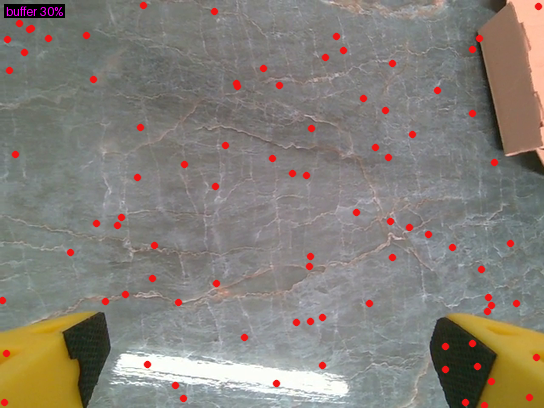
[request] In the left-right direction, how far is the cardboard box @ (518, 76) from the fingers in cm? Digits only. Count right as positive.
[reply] 17.3
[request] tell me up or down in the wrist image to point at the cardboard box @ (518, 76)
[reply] up
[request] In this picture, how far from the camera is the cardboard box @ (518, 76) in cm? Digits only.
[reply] 23.4
